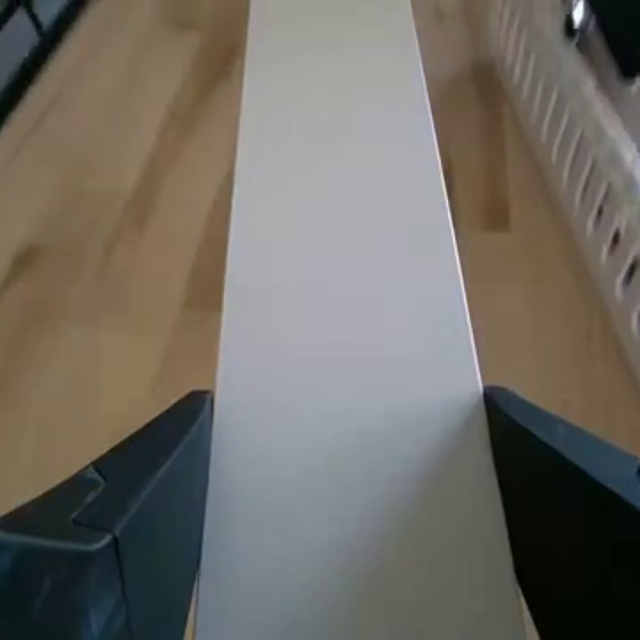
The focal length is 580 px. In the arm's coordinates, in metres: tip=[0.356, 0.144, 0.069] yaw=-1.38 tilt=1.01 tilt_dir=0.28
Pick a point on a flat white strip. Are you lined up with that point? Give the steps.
Flat white strip: pixel (344, 267)
Where the gripper would land if lowered straight down: (354, 420)
Gap right in the picture ≈ 0.000 m
Gap up in the picture ≈ 0.026 m
Picture right, in the arm's axes = (cos(yaw), sin(yaw)) = (cos(-1.38), sin(-1.38)) = (0.190, -0.982)
Picture up, in the arm's axes = (-sin(yaw), cos(yaw)) = (0.982, 0.190)
Move = gap right × picture right + gap up × picture up = 0.000 × (0.190, -0.982) + 0.026 × (0.982, 0.190) = (0.026, 0.005) m
New position = tip + move = (0.356, 0.144) + (0.026, 0.005) = (0.382, 0.149) m
Distance to move = √(0.026² + 0.005²) = 0.026 m
Lined up (within 0.02 m)? 0.026 ≥ 0.02, so no
